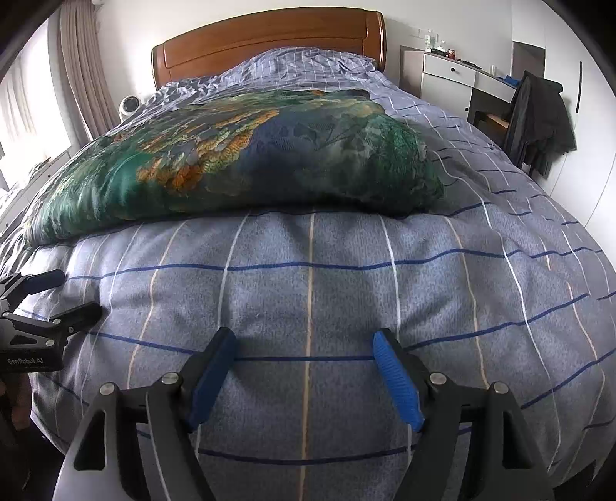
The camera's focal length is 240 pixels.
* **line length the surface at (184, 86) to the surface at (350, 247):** 67.6 in
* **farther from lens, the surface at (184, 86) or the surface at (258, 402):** the surface at (184, 86)
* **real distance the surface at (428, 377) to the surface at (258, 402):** 2.8 in
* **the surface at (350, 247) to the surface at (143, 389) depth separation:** 3.1 in
